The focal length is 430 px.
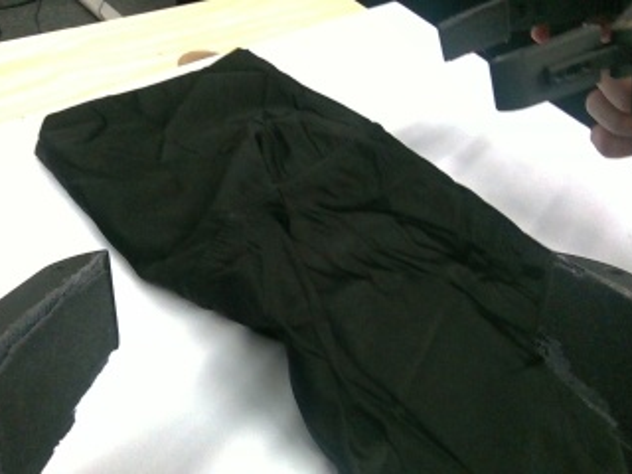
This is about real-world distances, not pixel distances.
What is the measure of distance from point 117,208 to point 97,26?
211 mm

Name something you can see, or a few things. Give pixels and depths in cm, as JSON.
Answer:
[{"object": "black cloth", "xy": [313, 228], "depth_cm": 21.9}]

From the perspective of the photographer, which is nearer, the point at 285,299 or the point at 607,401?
the point at 607,401

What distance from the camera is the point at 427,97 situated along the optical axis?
1.172 feet

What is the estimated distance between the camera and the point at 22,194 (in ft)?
0.625

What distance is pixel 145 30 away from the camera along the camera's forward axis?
1.103 feet

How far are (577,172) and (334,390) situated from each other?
0.965 feet

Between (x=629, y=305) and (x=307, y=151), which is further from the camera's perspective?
(x=307, y=151)

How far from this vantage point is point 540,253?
10.96 inches

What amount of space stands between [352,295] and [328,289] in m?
0.012

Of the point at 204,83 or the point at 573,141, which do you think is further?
the point at 573,141

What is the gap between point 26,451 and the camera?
0.189 feet

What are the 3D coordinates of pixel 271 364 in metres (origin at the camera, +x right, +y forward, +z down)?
(-0.019, 0.181, 0.054)

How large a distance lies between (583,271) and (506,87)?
128mm

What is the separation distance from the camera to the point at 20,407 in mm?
56

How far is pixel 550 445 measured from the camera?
7.70 inches

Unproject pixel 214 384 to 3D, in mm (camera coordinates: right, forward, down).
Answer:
(-41, 169, 59)

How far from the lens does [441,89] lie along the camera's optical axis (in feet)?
1.219
